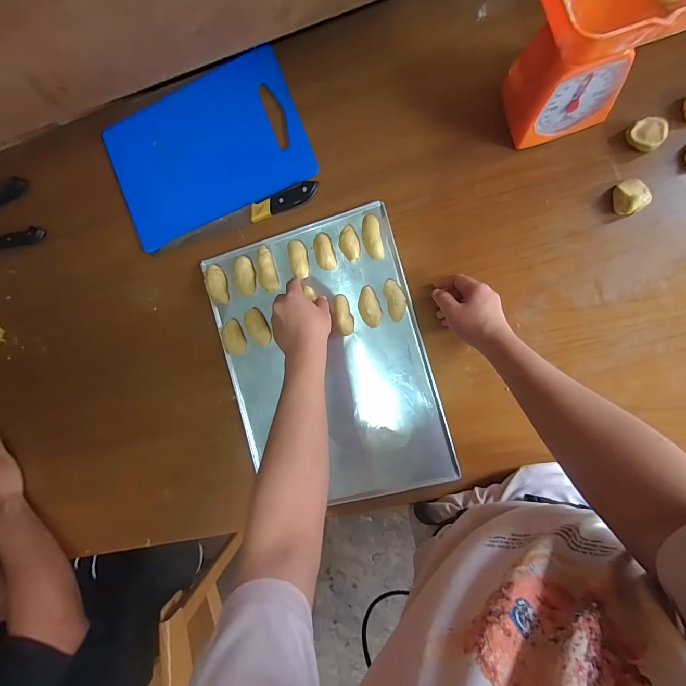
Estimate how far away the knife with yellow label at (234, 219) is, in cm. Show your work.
Edges: (160, 251), (318, 184)
Real size: about 28.8 cm
Size in the image = sqrt((318 - 160)^2 + (251 - 184)^2) = 172 px
Focal length: about 350 px
Depth = focal length * real size / size in the image = 350 * 28.8 / 172 = 58.6 cm
